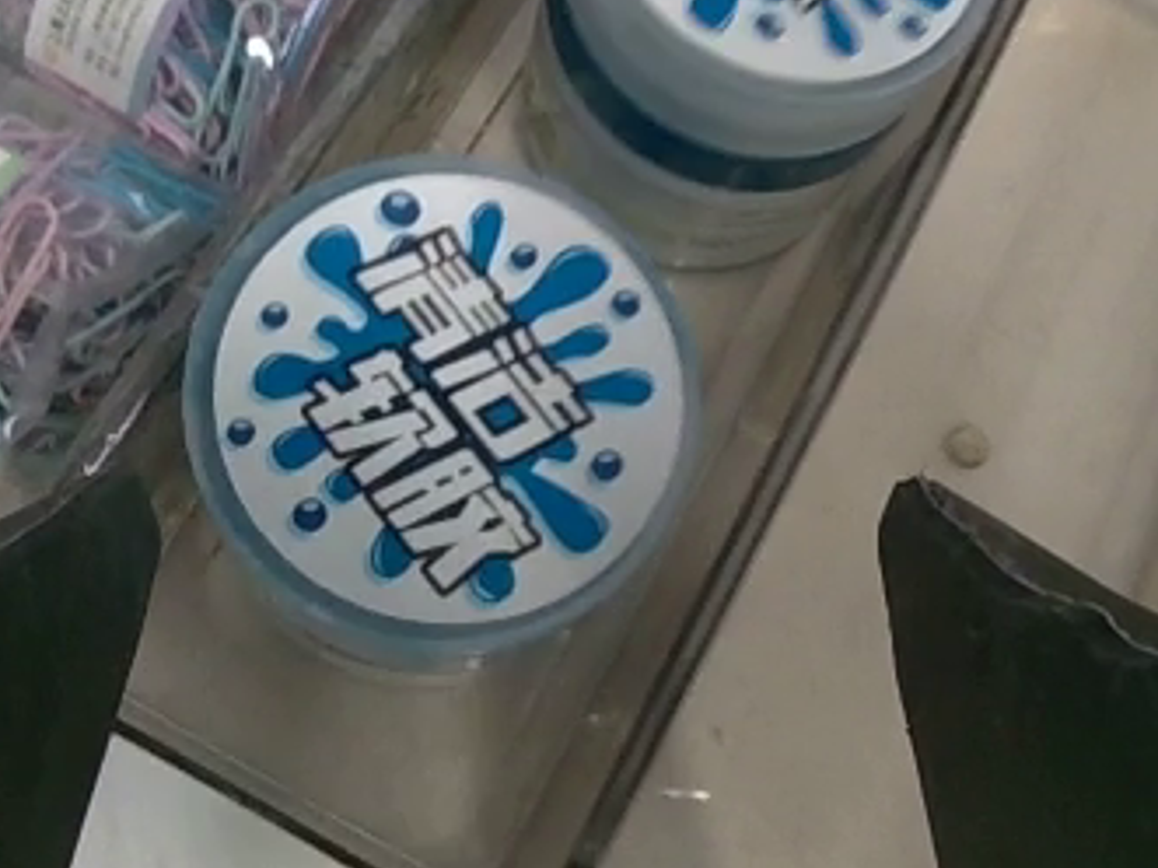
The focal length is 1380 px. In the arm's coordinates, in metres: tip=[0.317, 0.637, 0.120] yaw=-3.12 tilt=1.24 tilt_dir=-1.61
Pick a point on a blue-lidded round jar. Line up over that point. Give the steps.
Blue-lidded round jar: at (439, 414)
Spot straight below the gripper: (494, 542)
Offset right in the image ≈ -0.007 m
Offset up in the image ≈ 0.016 m
Image right, in the arm's axes = (cos(yaw), sin(yaw)) = (cos(-3.12), sin(-3.12)) = (-1.000, -0.022)
Image up, in the arm's axes = (-sin(yaw), cos(yaw)) = (0.022, -1.000)
Move = offset right · image right + offset up · image up = -0.007 · (-1.000, -0.022) + 0.016 · (0.022, -1.000) = (0.007, -0.016) m
New position = tip + move = (0.317, 0.637) + (0.007, -0.016) = (0.324, 0.621) m
Distance to move = √(0.007² + (-0.016)²) = 0.017 m
Lined up already (within 0.02 m)? 0.017 < 0.02, so yes
